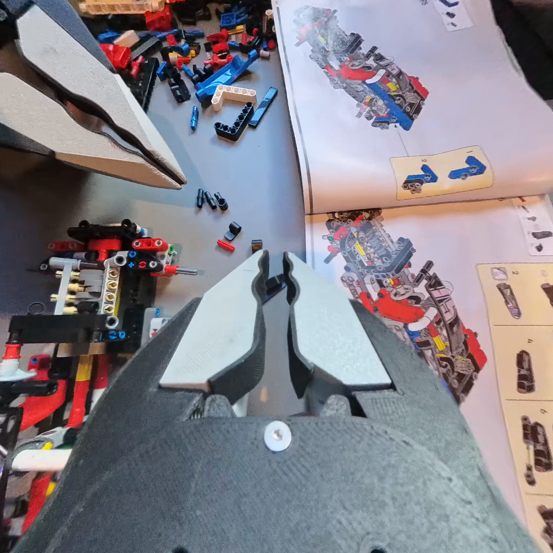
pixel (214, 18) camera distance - 10.1 in.
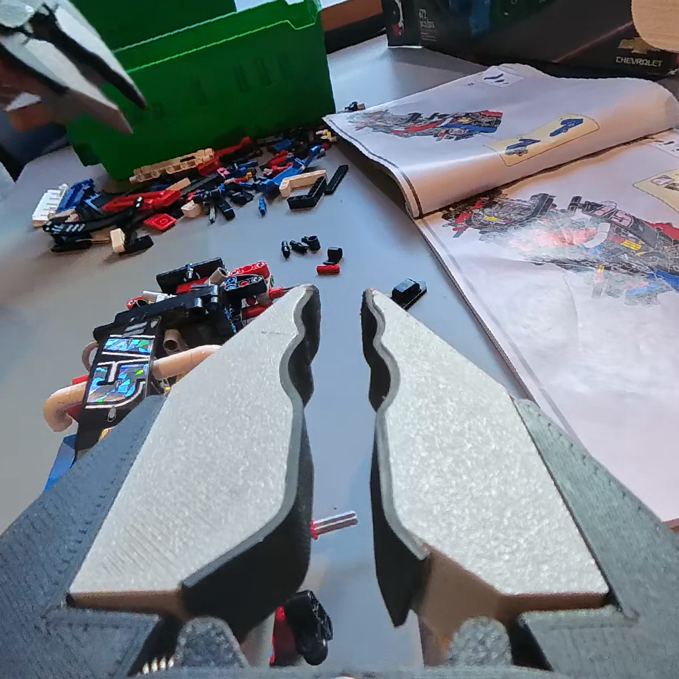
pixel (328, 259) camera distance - 13.9 in.
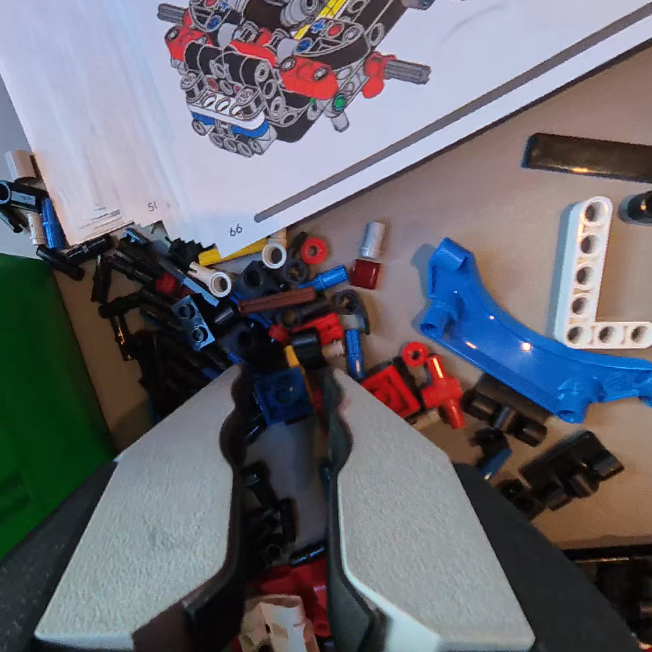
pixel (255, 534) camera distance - 6.4 in.
